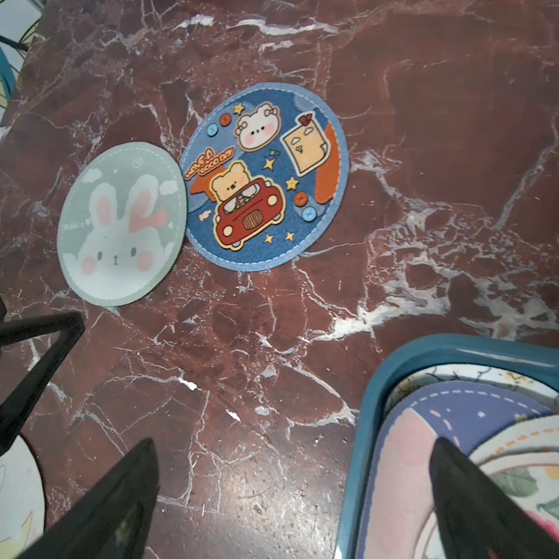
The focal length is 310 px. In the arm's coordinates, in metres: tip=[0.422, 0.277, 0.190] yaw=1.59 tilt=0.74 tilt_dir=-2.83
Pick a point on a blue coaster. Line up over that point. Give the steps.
Blue coaster: pixel (266, 154)
Spot straight below the gripper: (347, 393)
Offset right in the image ~ -0.070 m
Offset up in the image ~ 0.208 m
Image right, in the arm's axes = (cos(yaw), sin(yaw)) = (cos(1.59), sin(1.59)) = (-0.019, 1.000)
Image up, in the arm's axes = (-sin(yaw), cos(yaw)) = (-1.000, -0.019)
Move = offset right * image right + offset up * image up = -0.070 * (-0.019, 1.000) + 0.208 * (-1.000, -0.019) = (-0.207, -0.074) m
Goal = tip + move = (0.422, 0.277) + (-0.207, -0.074) = (0.215, 0.203) m
Length of the move = sqrt((-0.207)**2 + (-0.074)**2) = 0.220 m
Lined up already (within 0.02 m)? 0.220 >= 0.02, so no
